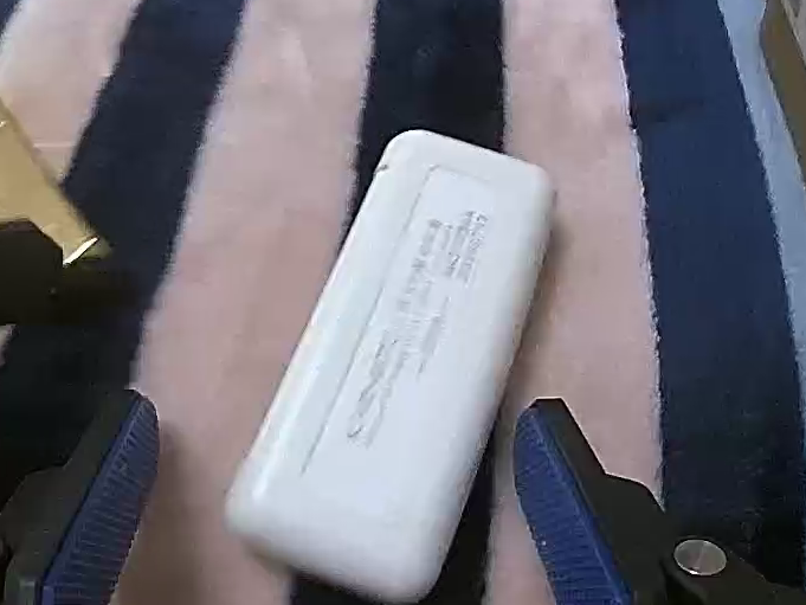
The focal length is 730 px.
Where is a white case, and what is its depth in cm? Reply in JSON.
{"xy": [350, 488], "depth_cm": 10.4}
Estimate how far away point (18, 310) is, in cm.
11.9
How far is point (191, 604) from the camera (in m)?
0.11
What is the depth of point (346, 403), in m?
0.11
